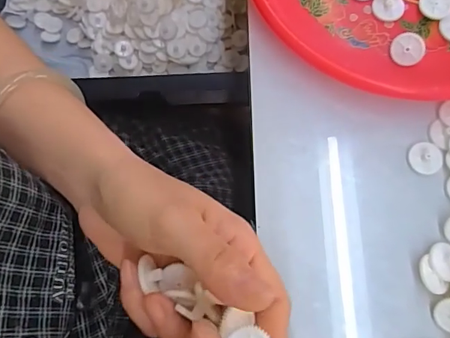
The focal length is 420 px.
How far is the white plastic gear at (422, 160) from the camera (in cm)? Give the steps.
Endpoints: (406, 158), (443, 158)
Physical size ≈ 2.3 cm
Size in pixels = 443 − 406 = 37 px
Depth = focal length × physical size / size in pixels = 420 × 2.3 / 37 = 26.1 cm
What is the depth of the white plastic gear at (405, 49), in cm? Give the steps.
Endpoints: (389, 49), (425, 49)
Physical size ≈ 2.4 cm
Size in pixels = 425 − 389 = 36 px
Depth = focal length × physical size / size in pixels = 420 × 2.4 / 36 = 28.0 cm
